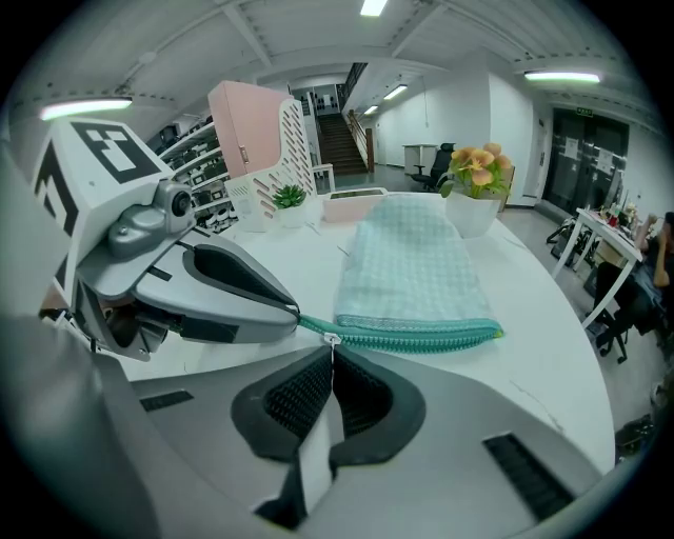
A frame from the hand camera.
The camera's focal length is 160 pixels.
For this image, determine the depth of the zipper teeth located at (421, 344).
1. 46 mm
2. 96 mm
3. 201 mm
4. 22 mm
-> 2. 96 mm
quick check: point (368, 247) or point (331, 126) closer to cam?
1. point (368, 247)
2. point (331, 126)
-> 1. point (368, 247)
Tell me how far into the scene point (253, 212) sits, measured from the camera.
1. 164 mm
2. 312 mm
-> 2. 312 mm
